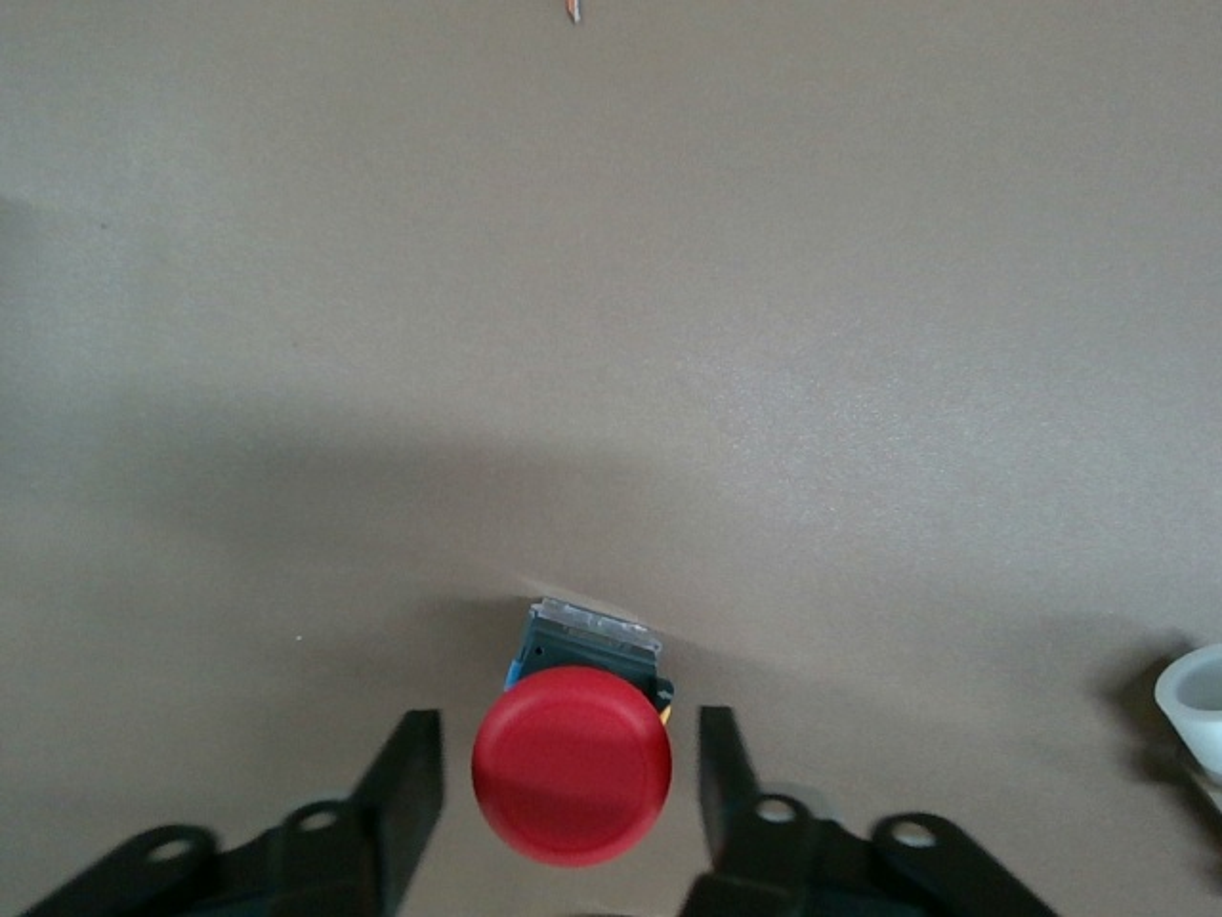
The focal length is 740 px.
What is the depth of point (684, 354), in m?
0.213
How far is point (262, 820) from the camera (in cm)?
21.5
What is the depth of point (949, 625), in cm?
21.7
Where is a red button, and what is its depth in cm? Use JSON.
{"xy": [569, 763], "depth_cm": 13.8}
